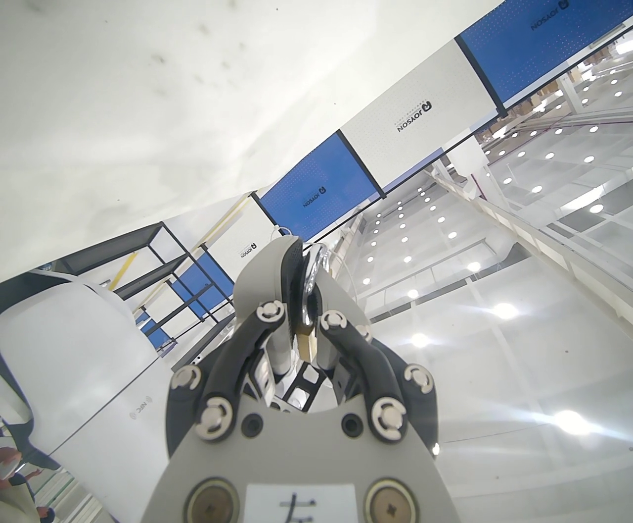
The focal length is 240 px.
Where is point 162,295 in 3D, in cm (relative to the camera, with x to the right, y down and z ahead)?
(-332.8, 76.8, 532.8)

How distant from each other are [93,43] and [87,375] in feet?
1.465

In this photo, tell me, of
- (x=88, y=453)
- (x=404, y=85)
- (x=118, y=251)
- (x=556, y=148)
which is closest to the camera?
(x=88, y=453)

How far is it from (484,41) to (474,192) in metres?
8.209

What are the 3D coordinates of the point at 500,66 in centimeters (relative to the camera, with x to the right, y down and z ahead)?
(185.1, -188.1, 206.4)

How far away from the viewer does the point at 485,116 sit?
228.3cm

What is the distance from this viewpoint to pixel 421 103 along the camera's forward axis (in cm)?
246.2

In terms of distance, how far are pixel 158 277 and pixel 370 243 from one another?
35.425 feet

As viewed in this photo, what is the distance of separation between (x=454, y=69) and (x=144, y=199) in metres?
3.186

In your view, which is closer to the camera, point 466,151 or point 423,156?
point 423,156

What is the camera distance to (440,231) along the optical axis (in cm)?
958.0

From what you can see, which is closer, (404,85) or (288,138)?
(288,138)

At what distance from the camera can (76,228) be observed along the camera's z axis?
201 mm

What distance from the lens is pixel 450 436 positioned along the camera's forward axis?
18.944ft

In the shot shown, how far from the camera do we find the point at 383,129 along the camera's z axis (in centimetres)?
270.7

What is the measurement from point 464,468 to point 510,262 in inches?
236.46

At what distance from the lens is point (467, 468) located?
521.8 cm

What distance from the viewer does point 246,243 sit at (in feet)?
13.997

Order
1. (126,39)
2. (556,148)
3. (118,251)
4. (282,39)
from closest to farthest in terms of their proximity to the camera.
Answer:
1. (126,39)
2. (282,39)
3. (118,251)
4. (556,148)

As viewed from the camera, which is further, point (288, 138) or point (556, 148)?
point (556, 148)

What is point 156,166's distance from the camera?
0.197m

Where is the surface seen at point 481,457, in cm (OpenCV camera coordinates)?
(412.0, 462.5, 515.8)

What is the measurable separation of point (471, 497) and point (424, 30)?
815.9 cm
